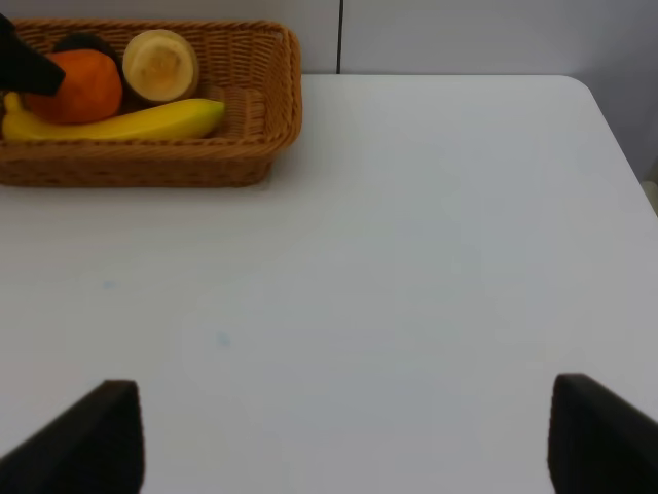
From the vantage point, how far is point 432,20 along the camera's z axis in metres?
0.61

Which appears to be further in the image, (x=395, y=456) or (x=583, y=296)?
(x=583, y=296)

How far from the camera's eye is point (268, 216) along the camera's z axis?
523 mm

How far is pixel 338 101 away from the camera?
2.078ft

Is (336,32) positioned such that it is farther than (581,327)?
Yes

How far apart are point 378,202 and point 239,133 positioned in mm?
152

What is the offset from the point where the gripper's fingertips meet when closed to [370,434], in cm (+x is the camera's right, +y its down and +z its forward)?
(2.3, 8.6, 27.6)

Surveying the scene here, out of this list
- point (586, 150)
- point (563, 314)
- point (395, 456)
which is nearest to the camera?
point (395, 456)

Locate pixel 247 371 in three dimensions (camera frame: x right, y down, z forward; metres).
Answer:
(-0.055, 0.082, 0.425)

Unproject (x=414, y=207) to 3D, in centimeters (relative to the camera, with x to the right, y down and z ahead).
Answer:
(7.5, -3.8, 53.2)

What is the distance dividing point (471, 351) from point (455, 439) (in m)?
0.07

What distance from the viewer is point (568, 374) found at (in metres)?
0.43

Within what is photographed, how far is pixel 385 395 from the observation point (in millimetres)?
414

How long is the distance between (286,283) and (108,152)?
17.1 centimetres

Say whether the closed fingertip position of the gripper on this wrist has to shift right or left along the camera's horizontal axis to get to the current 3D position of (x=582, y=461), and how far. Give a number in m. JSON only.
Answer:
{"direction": "right", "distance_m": 0.038}

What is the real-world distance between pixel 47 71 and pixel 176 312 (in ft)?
0.69

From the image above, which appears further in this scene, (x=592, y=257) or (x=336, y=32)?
(x=336, y=32)

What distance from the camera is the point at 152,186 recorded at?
0.54 m

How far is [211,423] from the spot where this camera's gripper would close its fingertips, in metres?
0.30

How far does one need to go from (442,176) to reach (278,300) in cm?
19.9

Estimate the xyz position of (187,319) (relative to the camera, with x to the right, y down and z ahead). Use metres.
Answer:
(-0.102, 0.049, 0.452)

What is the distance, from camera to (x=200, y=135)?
1.839ft

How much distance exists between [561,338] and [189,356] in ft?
0.87

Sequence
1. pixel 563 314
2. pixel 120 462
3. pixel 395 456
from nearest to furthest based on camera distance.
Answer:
1. pixel 120 462
2. pixel 395 456
3. pixel 563 314

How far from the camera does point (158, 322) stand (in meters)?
0.45

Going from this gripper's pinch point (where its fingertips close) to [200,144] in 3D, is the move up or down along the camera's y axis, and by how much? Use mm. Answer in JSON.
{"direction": "up", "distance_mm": 116}

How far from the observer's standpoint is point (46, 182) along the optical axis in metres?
0.53
